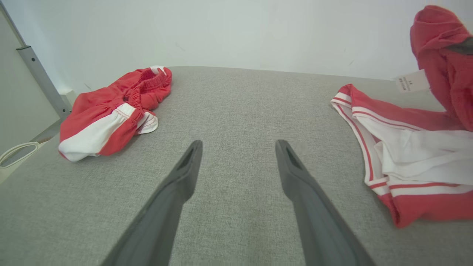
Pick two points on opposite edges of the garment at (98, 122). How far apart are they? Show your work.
Physical size ≈ 17.6 cm
Edge pixels: (60, 140), (170, 91)
Apparent size = √((170 − 60)² + (140 − 91)²) = 120 px
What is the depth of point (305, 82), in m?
0.371
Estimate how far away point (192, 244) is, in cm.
15.7
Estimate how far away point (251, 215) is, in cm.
17.1
